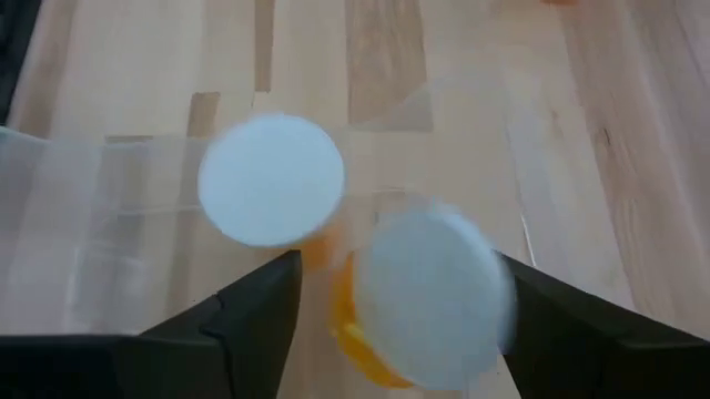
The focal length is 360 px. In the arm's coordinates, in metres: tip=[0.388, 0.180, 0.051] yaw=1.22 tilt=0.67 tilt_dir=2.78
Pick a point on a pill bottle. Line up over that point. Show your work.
Pill bottle: at (427, 293)
Going straight down, the gripper lands at: (391, 263)
Gap right in the picture ≈ 0.007 m
Gap up in the picture ≈ -0.009 m
Picture right, in the arm's axes = (cos(yaw), sin(yaw)) = (cos(1.22), sin(1.22)) = (0.344, 0.939)
Picture up, in the arm's axes = (-sin(yaw), cos(yaw)) = (-0.939, 0.344)
Move = gap right × picture right + gap up × picture up = 0.007 × (0.344, 0.939) + (-0.009) × (-0.939, 0.344) = (0.011, 0.003) m
Goal = tip + move = (0.388, 0.180) + (0.011, 0.003) = (0.399, 0.183) m
Length of the move = √(0.011² + 0.003²) = 0.011 m
Lined up already (within 0.02 m)? 0.011 < 0.02, so yes
